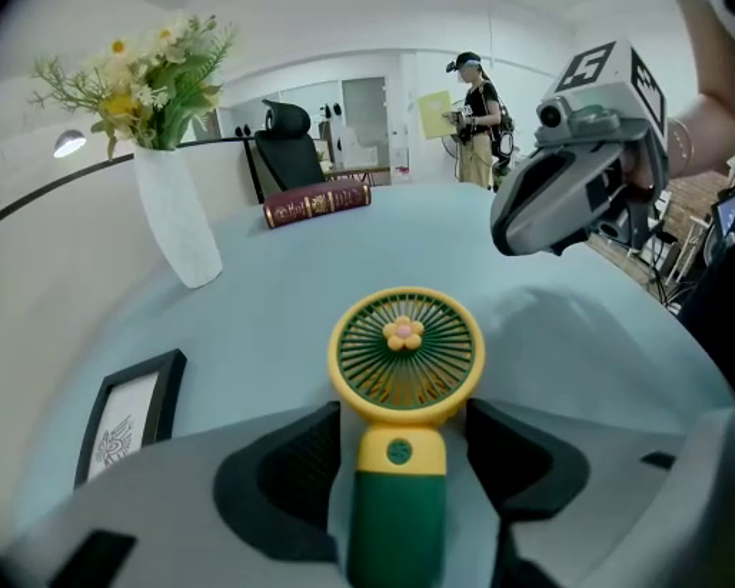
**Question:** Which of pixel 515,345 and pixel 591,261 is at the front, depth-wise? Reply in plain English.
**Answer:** Looks like pixel 515,345.

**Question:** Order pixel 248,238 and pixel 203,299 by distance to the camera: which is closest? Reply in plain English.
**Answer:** Pixel 203,299 sits closer.

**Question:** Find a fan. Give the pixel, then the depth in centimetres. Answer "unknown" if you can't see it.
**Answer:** 403,356, 9.4 cm

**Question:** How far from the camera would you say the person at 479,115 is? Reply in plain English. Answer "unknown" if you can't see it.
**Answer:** Maybe 114.2 cm.

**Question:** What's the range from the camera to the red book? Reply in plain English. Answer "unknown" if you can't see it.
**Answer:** About 42.4 cm from the camera.

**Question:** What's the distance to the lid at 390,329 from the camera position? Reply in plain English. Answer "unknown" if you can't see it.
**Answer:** unknown

